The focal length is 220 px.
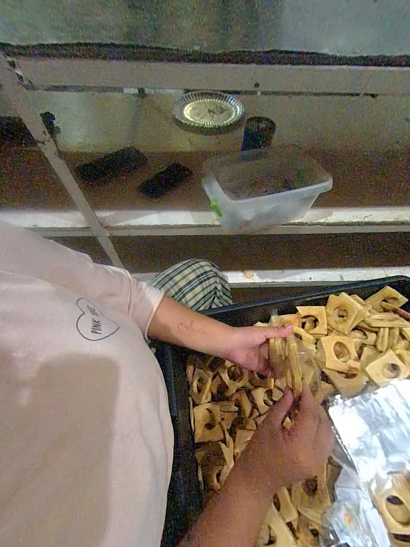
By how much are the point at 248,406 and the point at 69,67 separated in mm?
590

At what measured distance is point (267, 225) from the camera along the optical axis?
44.3 centimetres

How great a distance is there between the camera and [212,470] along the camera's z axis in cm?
35.8

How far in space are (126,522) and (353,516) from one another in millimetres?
340

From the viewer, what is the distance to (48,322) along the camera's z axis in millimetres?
177

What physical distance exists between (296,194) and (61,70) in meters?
0.352

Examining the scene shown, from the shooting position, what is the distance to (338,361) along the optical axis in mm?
394

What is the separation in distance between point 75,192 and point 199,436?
1.580 feet

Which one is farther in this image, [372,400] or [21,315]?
[372,400]

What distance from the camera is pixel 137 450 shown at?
18.6 centimetres

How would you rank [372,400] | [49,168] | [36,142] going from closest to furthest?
[36,142], [49,168], [372,400]

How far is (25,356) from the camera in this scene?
156 millimetres

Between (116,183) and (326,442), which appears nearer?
(326,442)

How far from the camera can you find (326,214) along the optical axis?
46.2cm

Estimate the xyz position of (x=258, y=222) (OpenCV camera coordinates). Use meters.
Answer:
(0.107, -0.102, 0.428)

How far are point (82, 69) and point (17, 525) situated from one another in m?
0.374

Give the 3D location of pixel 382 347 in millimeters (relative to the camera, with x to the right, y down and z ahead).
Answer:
(326, 136, 396)

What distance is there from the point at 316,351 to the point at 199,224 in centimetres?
34.6

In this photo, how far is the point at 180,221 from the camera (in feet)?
1.442

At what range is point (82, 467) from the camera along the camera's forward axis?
15.2cm

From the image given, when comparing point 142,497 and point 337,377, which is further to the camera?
point 337,377

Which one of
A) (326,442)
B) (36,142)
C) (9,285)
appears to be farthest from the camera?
(36,142)

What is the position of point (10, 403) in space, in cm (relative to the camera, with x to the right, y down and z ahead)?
(-12.9, 8.6, 14.2)
